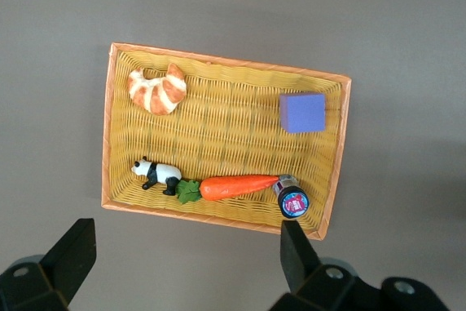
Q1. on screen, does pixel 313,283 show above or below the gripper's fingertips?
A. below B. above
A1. A.

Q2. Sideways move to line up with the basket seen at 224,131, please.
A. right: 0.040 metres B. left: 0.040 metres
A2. A.

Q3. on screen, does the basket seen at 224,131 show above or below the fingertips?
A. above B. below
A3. A.

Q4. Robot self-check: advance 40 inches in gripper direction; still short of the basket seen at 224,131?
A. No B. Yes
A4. A.

